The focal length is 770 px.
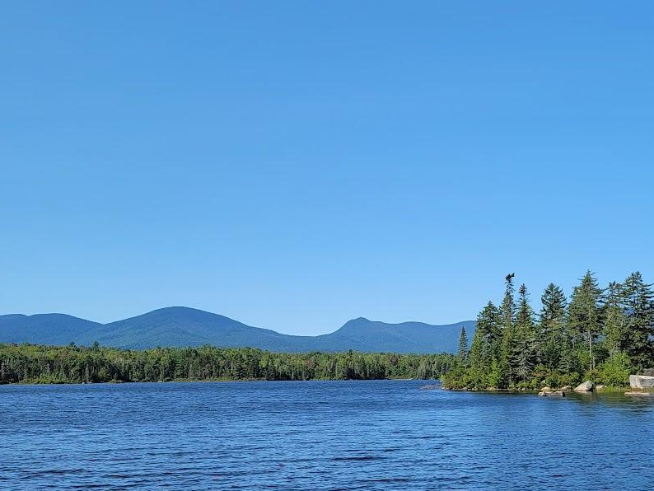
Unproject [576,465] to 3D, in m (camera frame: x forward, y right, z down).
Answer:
(53.42, 18.17, 16.03)

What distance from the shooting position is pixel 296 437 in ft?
263

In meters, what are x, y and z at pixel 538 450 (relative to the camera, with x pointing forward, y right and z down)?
(63.32, 18.11, 17.62)

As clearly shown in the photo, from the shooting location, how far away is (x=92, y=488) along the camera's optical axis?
4694 centimetres

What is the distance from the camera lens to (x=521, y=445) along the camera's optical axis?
67.6m

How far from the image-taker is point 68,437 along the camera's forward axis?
81071 mm

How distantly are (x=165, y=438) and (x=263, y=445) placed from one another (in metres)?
12.8

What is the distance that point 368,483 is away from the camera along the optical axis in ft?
154

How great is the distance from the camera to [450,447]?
6719 cm

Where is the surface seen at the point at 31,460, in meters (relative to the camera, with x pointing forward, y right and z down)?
(60.99, -22.20, 16.63)

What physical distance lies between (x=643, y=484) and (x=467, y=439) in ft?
102

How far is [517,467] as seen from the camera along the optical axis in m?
52.8

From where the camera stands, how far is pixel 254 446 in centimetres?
7060

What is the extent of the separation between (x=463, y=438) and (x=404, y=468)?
22833 mm

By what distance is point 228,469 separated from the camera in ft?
180
